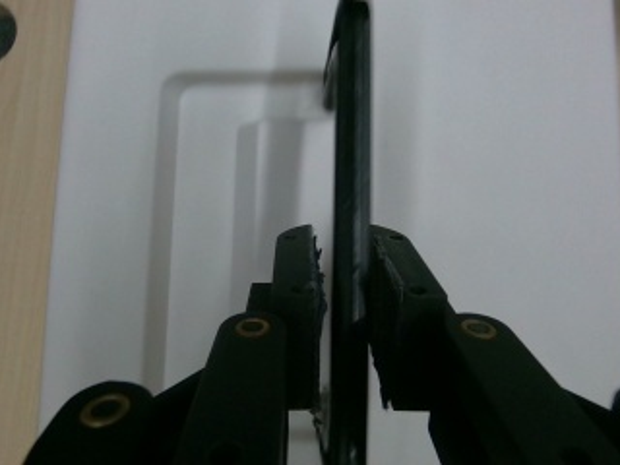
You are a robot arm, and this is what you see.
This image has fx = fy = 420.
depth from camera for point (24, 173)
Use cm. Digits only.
28.7
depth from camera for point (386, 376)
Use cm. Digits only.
8.1
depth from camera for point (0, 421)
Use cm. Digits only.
27.0
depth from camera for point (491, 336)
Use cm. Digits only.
7.1
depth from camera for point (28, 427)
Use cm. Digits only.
26.9
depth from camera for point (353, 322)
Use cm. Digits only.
8.9
